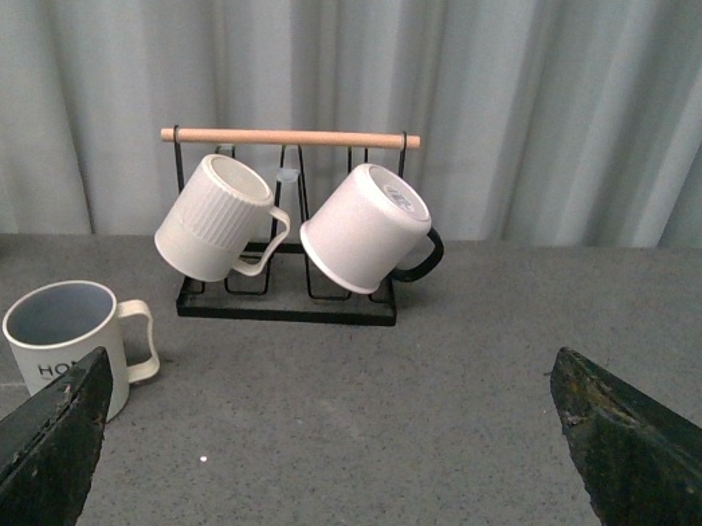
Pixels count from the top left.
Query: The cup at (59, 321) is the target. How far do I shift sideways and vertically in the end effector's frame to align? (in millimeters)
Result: left: 189mm, down: 209mm
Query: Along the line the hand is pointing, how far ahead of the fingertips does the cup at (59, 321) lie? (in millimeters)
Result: about 273mm
